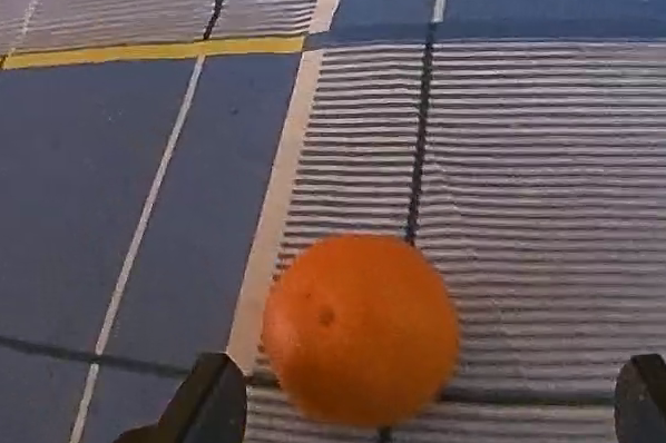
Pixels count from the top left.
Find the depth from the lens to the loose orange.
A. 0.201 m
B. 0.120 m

B.

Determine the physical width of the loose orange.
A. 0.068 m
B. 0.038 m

B.

